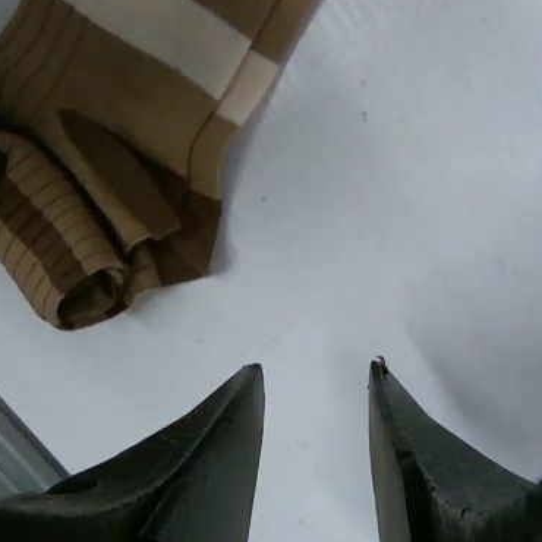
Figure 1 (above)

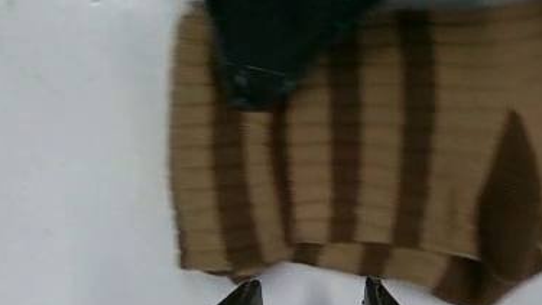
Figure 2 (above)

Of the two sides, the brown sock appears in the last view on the right.
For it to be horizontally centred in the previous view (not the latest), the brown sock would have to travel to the right.
